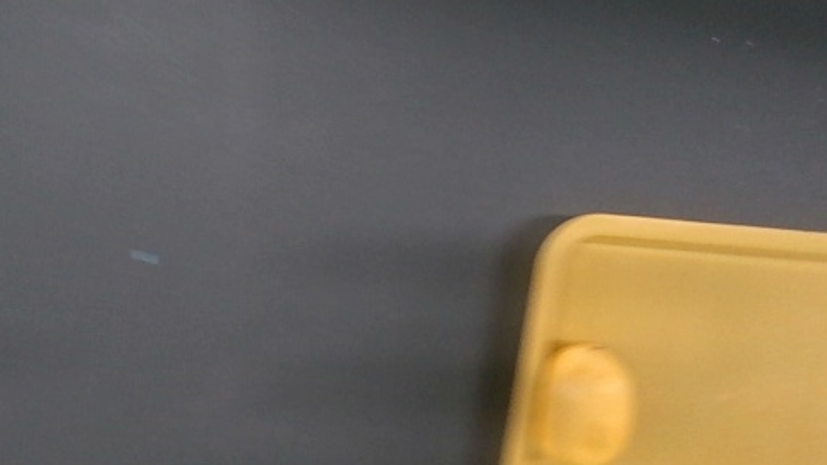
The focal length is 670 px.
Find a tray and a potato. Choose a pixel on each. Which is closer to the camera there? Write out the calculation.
Tray: at (760, 397), depth: about 49.6 cm
Potato: at (587, 407), depth: about 44.4 cm
Compare the depths: 44.4 < 49.6
Closer to the camera: potato
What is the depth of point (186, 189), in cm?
44.1
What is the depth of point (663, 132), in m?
0.442
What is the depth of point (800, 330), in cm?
48.2
